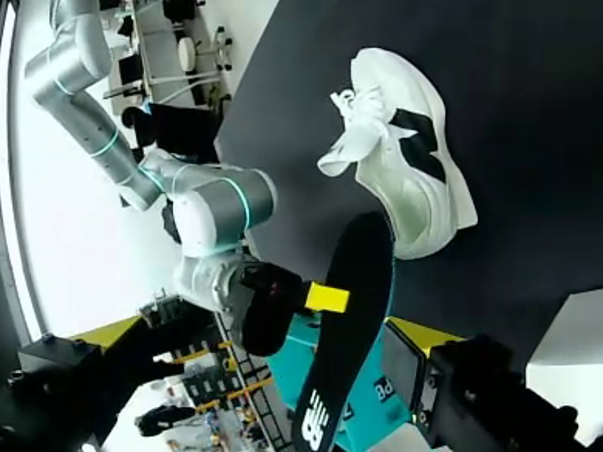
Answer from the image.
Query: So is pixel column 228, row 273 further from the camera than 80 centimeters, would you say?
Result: No.
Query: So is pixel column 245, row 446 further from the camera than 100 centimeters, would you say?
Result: Yes.
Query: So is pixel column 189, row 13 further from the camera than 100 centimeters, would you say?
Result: Yes.
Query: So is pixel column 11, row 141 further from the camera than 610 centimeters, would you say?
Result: No.
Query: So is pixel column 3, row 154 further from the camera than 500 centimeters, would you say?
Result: No.
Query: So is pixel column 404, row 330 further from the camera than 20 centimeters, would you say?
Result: No.
